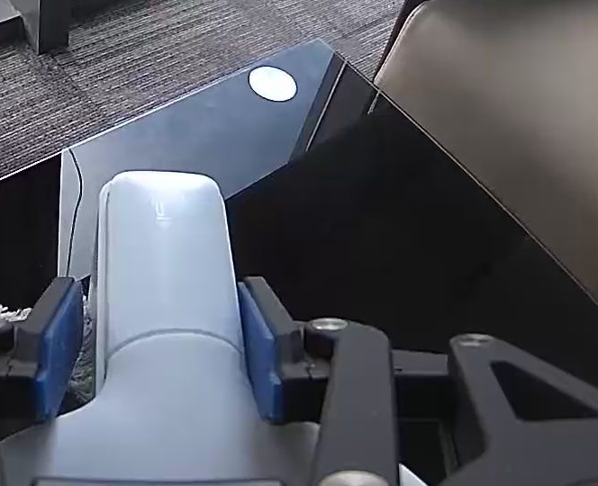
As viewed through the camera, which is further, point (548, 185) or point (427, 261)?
point (548, 185)

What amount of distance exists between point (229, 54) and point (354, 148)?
0.787 meters

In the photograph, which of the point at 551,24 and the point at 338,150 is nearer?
the point at 338,150

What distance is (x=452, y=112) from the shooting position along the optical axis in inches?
31.57

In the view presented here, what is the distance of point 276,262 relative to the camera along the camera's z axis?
451 mm

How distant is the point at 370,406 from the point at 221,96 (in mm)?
472

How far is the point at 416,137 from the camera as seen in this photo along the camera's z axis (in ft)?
1.856

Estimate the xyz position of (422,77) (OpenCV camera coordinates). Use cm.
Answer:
(16.0, -20.2, 81.1)

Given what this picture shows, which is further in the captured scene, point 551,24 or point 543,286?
point 551,24

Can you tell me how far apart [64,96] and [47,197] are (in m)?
0.713

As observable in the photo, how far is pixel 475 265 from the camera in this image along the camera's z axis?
50.2cm

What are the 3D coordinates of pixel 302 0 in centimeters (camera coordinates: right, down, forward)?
(1.8, -54.0, 142.3)

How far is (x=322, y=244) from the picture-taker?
0.472m

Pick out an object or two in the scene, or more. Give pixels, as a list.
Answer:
- container (165,273)

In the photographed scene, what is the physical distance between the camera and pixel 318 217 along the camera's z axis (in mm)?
484

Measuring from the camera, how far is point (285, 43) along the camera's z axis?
4.332ft

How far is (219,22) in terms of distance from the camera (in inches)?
51.10

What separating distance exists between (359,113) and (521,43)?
38.5 cm
